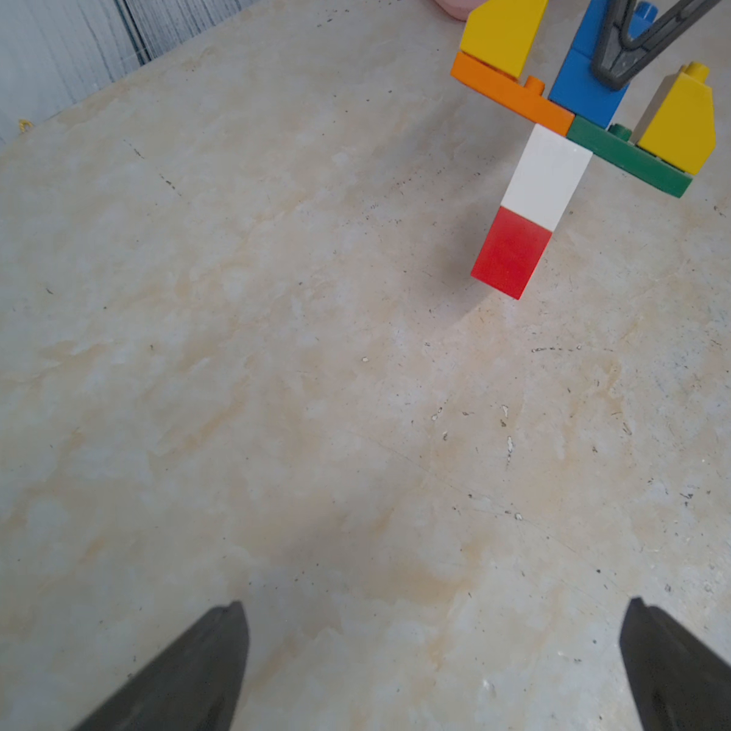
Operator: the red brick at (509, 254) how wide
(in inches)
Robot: 1.3 inches
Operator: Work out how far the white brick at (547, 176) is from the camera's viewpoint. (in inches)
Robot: 8.4 inches
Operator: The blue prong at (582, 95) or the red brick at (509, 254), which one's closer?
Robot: the blue prong
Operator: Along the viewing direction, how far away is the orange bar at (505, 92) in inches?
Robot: 6.9 inches
